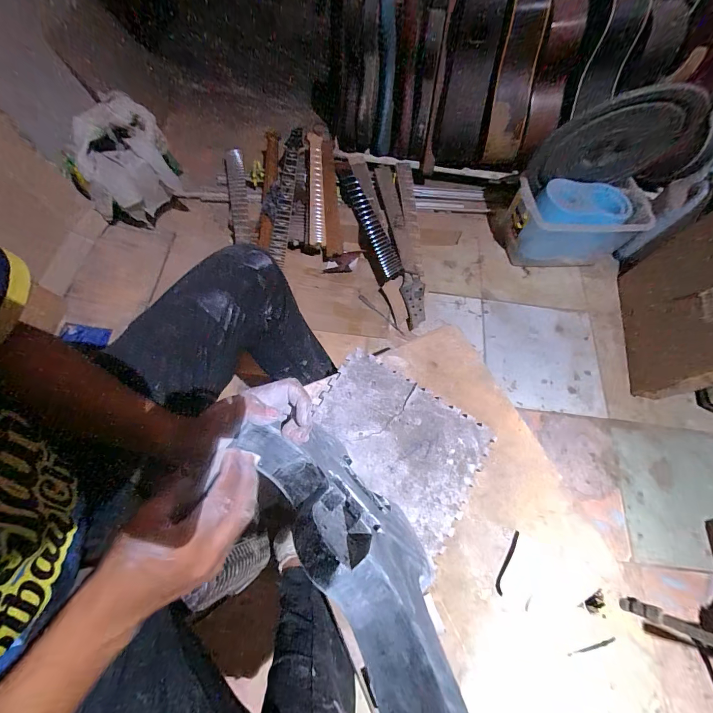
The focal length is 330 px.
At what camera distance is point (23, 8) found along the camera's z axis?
810mm

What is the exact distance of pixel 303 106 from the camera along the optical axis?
4.277ft

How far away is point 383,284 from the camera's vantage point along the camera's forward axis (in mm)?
1150

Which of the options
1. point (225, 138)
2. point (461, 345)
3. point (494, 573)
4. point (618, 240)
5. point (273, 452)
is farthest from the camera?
point (225, 138)

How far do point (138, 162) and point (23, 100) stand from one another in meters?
0.281

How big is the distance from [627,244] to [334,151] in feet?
3.719

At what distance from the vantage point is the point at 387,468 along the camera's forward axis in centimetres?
56.4

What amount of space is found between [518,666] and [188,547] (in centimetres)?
98.0

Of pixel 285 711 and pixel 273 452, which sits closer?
pixel 273 452

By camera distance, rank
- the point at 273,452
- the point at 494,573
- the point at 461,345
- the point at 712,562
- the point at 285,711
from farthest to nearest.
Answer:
the point at 712,562
the point at 461,345
the point at 494,573
the point at 285,711
the point at 273,452

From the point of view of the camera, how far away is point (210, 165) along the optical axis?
4.138 ft

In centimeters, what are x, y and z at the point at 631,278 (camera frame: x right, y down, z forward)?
(99.5, -28.3, 119.0)

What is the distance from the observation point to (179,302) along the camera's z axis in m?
0.458

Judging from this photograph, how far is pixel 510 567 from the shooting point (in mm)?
527

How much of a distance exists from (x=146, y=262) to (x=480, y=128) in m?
1.295

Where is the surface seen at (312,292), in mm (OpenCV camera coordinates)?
(-153, -222, 1142)

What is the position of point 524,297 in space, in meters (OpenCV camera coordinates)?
(0.609, -0.213, 1.195)

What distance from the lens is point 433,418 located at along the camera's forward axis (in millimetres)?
600

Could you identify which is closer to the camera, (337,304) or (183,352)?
(183,352)

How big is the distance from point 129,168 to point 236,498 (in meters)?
1.169

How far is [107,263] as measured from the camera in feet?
3.796

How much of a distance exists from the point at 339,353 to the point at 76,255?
94.5cm

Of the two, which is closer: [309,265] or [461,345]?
[461,345]
